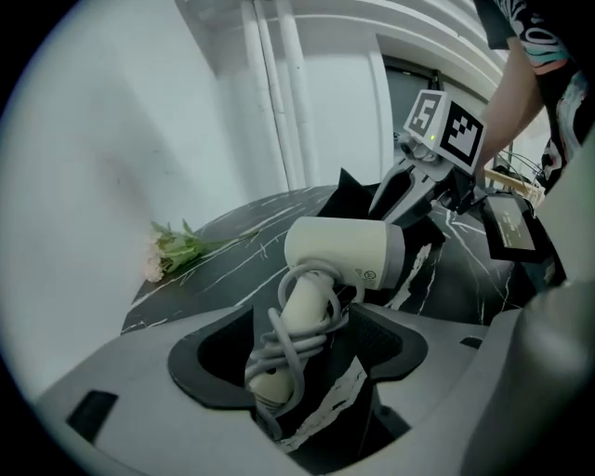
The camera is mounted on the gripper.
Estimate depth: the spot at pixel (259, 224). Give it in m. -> 0.351 m
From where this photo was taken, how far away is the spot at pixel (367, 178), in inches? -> 37.1 in
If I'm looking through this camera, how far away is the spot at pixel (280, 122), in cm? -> 58.3 cm
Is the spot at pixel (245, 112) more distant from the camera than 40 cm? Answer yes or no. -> yes
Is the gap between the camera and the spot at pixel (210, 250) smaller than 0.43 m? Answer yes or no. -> yes
